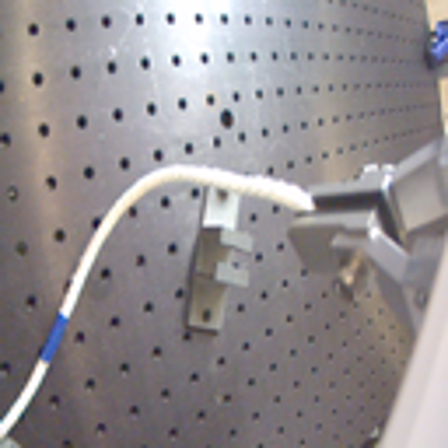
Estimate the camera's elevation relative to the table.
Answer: It's 9.0 inches up.
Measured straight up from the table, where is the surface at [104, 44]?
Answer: Its height is 0.0 inches.
